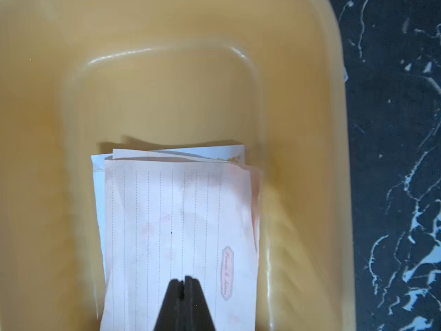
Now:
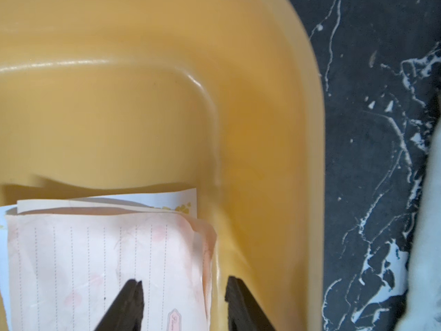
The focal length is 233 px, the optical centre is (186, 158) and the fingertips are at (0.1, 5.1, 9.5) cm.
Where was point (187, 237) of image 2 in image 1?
[237, 183]
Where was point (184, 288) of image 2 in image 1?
[236, 227]
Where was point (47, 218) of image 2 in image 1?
[132, 163]
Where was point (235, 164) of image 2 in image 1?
[276, 121]
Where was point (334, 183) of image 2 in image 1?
[374, 141]
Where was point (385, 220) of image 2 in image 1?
[432, 177]
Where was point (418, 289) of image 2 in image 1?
out of view
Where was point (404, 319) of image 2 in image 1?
out of view
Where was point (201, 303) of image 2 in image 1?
[250, 239]
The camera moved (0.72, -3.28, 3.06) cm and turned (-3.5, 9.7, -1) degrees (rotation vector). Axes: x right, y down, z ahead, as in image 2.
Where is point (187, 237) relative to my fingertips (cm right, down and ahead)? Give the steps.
Match in image 1: (237, 183)
Lens distortion: small
With the camera's turn undone = (237, 183) rotated by (3.5, -9.7, 1) degrees = (196, 169)
Shift in y = 169 - 237 = -68 px
Pixels from centre = 169 - 158 = 11 px
Depth = (focal length * move down - pixels from centre * move ahead) / shift = (233 * (-3.28) - 11 * 3.06) / (-68) = (-764.24 - 33.66) / (-68) = -797.9 / (-68) = 11.7 cm
Right of the camera ~ 0.1 cm
Down from the camera ~ 3.7 cm
Offset = (right, down, depth) - fingertips = (0.1, 3.7, 11.7) - (0.1, 5.1, 9.5) = (0.0, -1.4, 2.2) cm
Is that point where the fingertips would close? no
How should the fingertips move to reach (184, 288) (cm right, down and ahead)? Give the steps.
Match in image 1: (236, 227)
Lens distortion: small
With the camera's turn undone = (236, 227) rotated by (3.5, -9.7, 1) degrees = (194, 211)
Shift in y = 211 - 288 = -77 px
Pixels from centre = 211 - 158 = 53 px
Depth = (focal length * move down - pixels from centre * move ahead) / shift = (233 * (-3.28) - 53 * 3.06) / (-77) = (-764.24 - 162.18) / (-77) = -926.42 / (-77) = 12.0 cm
Right of the camera ~ -0.1 cm
Down from the camera ~ 6.2 cm
Offset = (right, down, depth) - fingertips = (-0.1, 6.2, 12.0) - (0.1, 5.1, 9.5) = (-0.2, 1.1, 2.5) cm
Is that point where the fingertips would close? no
